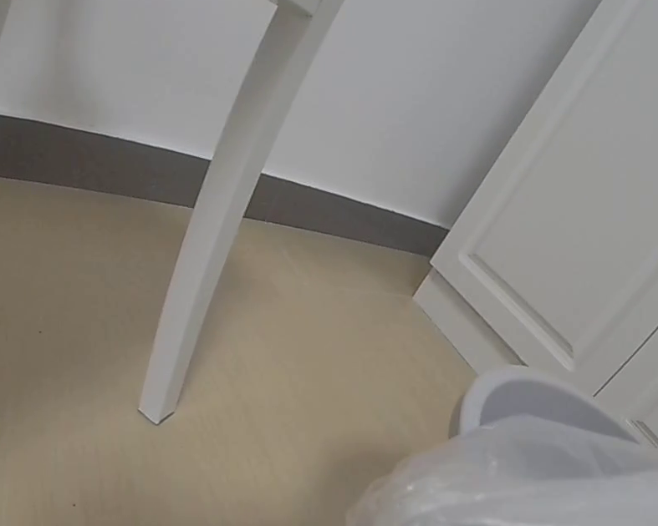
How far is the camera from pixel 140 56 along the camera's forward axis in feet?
1.956

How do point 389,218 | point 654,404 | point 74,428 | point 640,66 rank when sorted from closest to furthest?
point 74,428
point 654,404
point 640,66
point 389,218

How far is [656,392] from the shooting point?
472 mm

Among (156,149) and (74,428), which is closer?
(74,428)

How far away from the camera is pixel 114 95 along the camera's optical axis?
2.009 feet

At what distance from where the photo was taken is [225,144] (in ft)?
0.925

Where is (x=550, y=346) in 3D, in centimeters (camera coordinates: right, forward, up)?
(34.5, 61.1, -12.5)

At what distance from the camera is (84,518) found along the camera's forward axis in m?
0.268

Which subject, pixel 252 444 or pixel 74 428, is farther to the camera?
pixel 252 444

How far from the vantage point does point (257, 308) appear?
1.974ft

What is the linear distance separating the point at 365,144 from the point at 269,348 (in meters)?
0.509

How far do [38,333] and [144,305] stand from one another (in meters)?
0.131

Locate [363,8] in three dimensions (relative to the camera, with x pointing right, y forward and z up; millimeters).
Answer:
(49, 695, 436)

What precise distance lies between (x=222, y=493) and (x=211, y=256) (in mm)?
205

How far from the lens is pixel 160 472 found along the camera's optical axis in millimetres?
333

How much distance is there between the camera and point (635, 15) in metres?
0.549

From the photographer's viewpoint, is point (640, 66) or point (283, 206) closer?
point (640, 66)

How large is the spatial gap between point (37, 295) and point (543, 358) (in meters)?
0.693

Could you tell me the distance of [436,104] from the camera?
88.7 cm

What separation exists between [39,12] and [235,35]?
282mm

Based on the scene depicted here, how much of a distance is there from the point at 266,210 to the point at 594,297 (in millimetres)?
611

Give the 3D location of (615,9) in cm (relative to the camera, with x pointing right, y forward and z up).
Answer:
(45.2, 57.6, 44.0)

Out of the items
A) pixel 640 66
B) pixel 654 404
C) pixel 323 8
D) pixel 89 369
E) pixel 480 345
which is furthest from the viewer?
pixel 480 345
